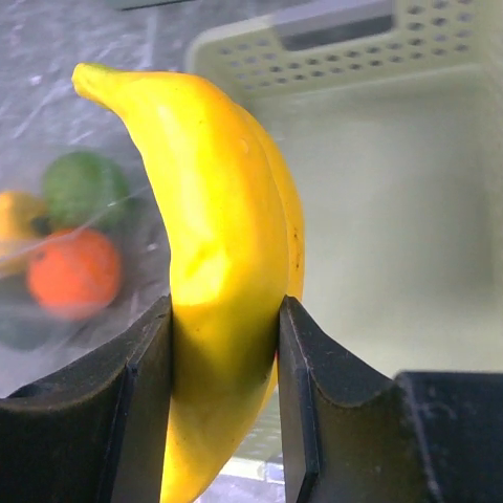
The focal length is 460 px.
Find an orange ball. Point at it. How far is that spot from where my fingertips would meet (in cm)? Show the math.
Where the fingertips would meet: at (230, 306), depth ≈ 14.9 cm
Orange ball: at (74, 267), depth ≈ 35.5 cm
Ahead = object depth - fingertip depth = 35.5 - 14.9 = 20.6 cm
Right of the fingertips ≈ -13.0 cm
Down from the fingertips ≈ -0.4 cm
Distance = √(ahead² + right² + down²) = √(20.6² + (-13.0)² + (-0.4)²) = 24.4 cm
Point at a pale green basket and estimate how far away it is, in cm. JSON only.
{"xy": [389, 109], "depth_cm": 35.3}
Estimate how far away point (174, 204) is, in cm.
12.5
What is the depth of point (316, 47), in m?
0.330
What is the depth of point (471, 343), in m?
0.303
